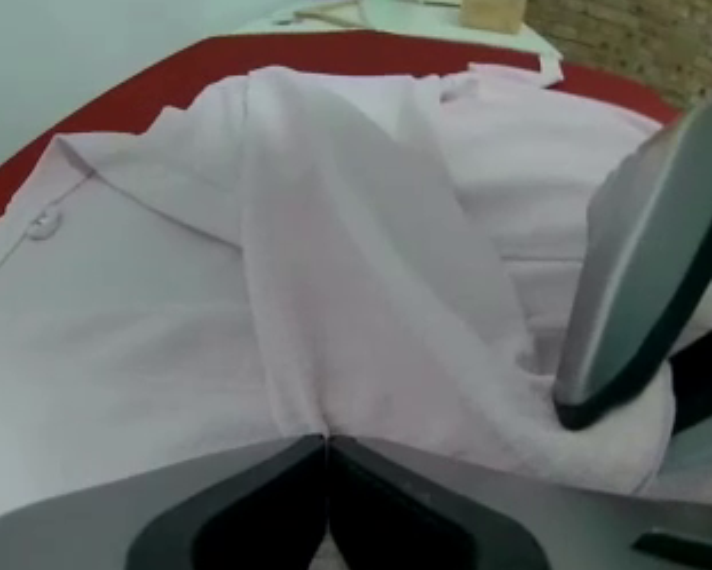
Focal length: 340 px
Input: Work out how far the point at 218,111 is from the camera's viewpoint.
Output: ~256 mm
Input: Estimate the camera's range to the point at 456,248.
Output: ~157 mm
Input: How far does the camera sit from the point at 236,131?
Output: ~238 mm
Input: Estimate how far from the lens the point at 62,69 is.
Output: ~287 mm
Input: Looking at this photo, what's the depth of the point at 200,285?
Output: ~151 mm
